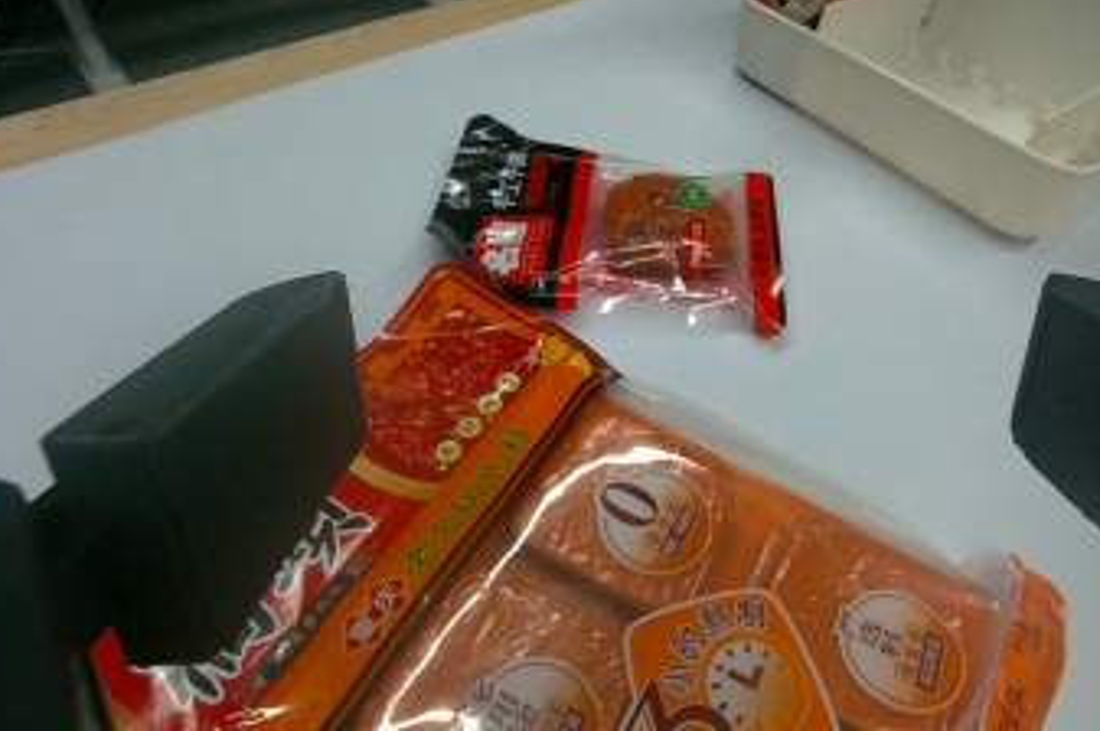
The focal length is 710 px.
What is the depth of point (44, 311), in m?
0.265
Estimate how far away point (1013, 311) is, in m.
0.334
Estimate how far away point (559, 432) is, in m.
0.240
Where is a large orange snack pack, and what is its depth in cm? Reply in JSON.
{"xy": [615, 575], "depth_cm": 20.8}
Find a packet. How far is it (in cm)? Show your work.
Pixel: (582, 226)
Opposite edges: (441, 195), (777, 266)
Apparent size = √((777 - 441)² + (266 - 195)²) = 343 px
True size ≈ 15.4 cm
Distance = focal length × true size / apparent size = 710 × 15.4 / 343 = 31.9 cm
